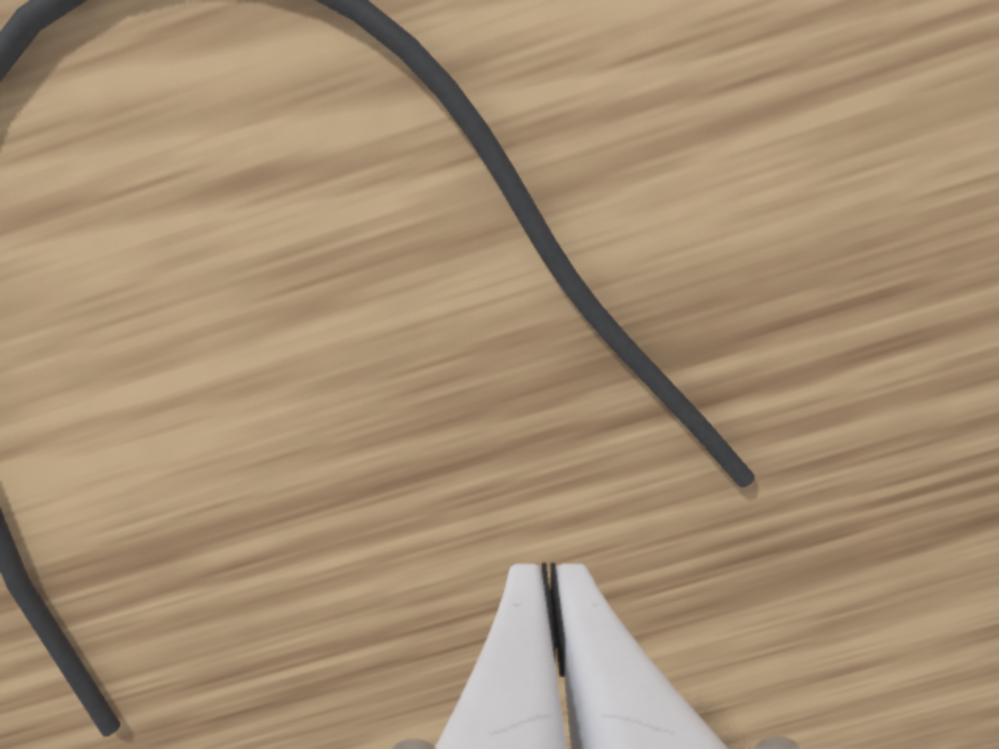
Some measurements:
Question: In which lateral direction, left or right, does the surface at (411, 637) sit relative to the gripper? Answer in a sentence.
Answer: Pretty sure it's left.

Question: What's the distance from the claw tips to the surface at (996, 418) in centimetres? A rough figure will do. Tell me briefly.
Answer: 14cm away.

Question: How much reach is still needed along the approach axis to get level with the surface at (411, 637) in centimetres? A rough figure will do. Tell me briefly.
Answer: 6cm more.

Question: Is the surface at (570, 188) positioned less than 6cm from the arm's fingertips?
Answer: no

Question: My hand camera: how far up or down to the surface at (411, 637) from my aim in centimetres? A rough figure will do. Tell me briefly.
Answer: About 7cm down.

